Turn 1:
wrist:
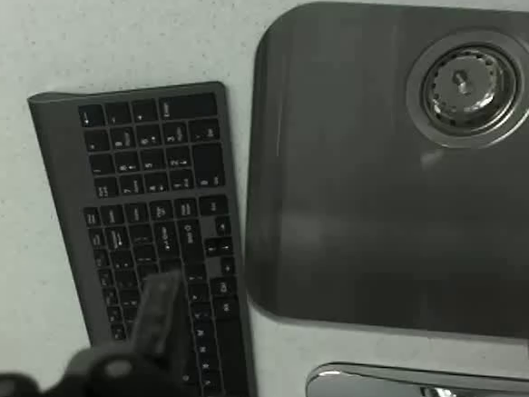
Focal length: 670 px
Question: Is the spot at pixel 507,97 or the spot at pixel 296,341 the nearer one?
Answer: spot at pixel 507,97

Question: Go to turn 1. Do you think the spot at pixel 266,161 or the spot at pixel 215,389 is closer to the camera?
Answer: spot at pixel 266,161

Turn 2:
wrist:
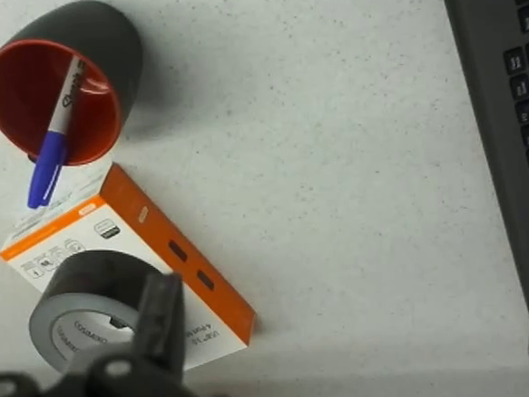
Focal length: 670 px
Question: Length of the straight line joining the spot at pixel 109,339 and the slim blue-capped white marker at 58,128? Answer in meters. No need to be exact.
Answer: 0.21

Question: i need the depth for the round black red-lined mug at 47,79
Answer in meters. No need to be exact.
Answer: 0.47

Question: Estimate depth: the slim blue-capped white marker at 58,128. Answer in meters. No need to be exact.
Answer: 0.42

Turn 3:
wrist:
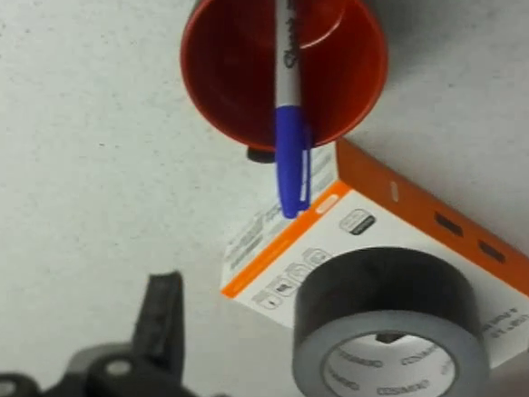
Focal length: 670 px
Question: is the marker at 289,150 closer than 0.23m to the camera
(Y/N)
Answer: N

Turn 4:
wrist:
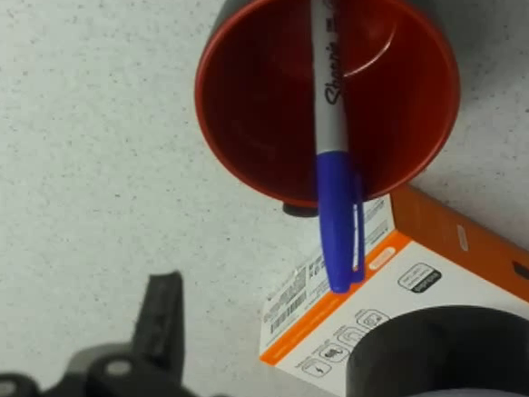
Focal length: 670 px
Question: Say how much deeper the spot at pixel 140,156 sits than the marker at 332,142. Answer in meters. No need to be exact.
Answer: 0.11

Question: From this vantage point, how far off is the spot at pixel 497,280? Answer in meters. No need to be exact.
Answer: 0.33

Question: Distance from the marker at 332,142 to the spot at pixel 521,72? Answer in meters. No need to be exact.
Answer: 0.11

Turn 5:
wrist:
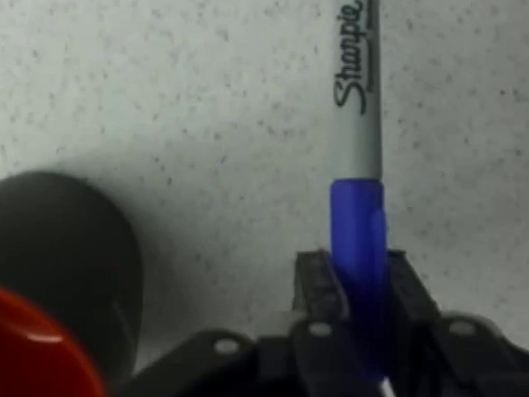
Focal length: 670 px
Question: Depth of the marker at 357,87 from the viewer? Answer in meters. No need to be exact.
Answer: 0.16

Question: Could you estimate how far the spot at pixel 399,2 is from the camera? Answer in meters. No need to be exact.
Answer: 0.21

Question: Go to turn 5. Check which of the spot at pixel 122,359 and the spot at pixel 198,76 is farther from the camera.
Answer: spot at pixel 198,76

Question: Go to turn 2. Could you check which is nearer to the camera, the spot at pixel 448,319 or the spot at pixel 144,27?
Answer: spot at pixel 144,27

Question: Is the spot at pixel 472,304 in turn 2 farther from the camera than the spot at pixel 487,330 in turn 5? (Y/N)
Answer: Y

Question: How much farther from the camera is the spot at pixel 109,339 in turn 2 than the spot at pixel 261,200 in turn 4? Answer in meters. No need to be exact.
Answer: 0.19

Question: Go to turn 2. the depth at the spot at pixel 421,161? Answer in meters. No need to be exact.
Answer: 0.49

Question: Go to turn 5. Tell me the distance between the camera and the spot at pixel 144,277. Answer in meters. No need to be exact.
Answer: 0.25

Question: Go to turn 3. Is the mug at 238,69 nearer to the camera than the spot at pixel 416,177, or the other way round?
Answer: mug at 238,69

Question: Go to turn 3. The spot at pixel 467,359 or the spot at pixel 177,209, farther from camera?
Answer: spot at pixel 177,209

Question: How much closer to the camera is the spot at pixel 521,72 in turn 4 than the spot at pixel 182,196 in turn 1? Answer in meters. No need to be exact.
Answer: 0.18

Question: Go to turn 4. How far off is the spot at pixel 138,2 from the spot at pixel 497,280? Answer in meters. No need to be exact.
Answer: 0.22

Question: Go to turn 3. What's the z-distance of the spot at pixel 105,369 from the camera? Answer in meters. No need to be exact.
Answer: 0.11

